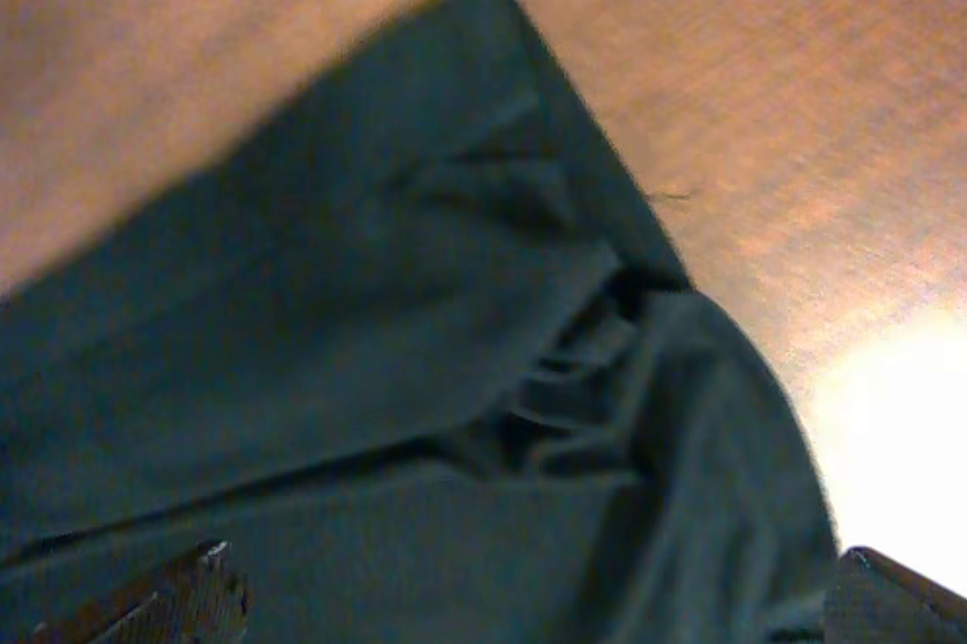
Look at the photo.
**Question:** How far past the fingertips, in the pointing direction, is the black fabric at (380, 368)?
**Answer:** 6.5 inches

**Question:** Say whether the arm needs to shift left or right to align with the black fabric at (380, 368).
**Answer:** Left

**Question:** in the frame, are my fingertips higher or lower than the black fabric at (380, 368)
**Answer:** Lower

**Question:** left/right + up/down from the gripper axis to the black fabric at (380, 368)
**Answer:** Left 2.6 inches; down 1.9 inches

